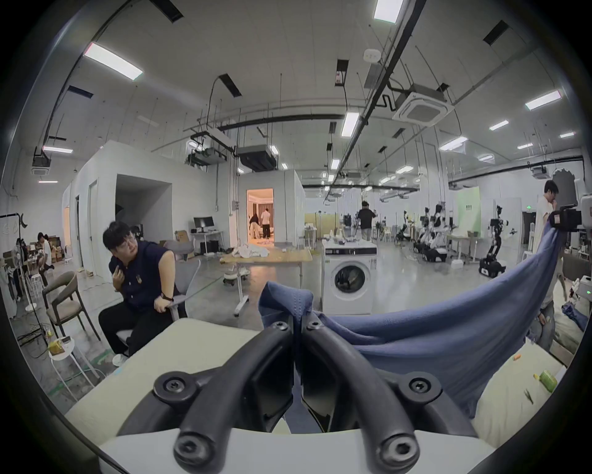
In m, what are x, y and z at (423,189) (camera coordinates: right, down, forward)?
(5.162, -1.930, 5.733)

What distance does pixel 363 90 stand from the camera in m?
3.947

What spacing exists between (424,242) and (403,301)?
11.164ft

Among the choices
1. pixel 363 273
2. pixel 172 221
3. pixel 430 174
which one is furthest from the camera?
pixel 430 174

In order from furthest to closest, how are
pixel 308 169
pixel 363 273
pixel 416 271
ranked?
pixel 308 169 → pixel 416 271 → pixel 363 273

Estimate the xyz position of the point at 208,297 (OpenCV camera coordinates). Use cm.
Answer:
(-134.3, 91.6, 236.3)

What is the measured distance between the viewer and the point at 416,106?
2102mm

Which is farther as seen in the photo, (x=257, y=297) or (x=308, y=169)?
(x=308, y=169)

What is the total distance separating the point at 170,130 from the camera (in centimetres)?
531.9

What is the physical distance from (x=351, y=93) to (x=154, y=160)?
248.47 inches

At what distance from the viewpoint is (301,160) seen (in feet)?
27.784

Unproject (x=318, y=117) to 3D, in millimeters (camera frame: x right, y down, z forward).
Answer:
(576, -3074, 3784)

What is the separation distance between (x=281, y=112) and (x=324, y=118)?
8.379 ft

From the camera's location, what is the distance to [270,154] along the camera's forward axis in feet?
19.023

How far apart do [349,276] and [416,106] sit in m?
3.308

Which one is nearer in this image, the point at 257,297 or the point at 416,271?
the point at 257,297

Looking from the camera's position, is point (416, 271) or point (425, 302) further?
point (416, 271)

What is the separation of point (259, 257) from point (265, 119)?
153.31 inches

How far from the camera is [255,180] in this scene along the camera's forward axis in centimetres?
675.6

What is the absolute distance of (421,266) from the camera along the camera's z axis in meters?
3.543

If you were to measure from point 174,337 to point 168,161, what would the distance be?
5352 millimetres

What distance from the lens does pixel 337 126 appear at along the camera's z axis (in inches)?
258.62

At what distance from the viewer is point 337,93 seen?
430.1 cm
